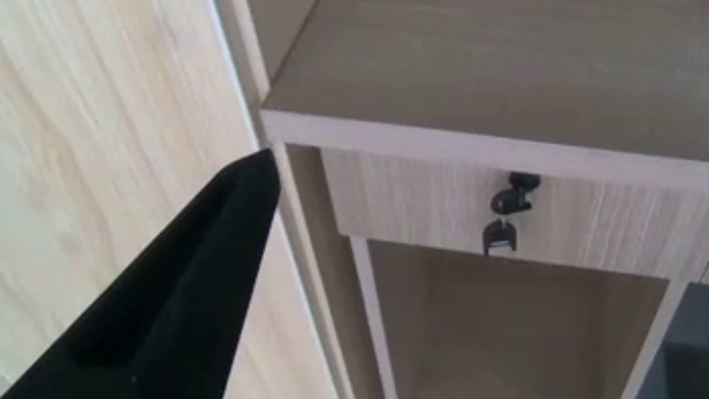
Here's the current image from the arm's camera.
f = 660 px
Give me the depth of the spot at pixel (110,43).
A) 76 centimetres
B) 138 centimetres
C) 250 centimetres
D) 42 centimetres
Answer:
D)
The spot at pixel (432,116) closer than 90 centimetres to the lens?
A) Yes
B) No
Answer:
A)
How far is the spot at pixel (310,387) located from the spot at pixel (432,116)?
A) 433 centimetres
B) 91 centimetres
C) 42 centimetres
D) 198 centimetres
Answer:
C)
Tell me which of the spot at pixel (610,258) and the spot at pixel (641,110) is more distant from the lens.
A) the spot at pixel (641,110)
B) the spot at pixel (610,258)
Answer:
B)
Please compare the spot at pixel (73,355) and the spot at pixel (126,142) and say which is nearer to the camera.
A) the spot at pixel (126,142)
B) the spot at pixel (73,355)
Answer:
B)
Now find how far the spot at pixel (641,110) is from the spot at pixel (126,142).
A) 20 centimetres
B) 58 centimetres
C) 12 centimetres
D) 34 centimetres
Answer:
D)
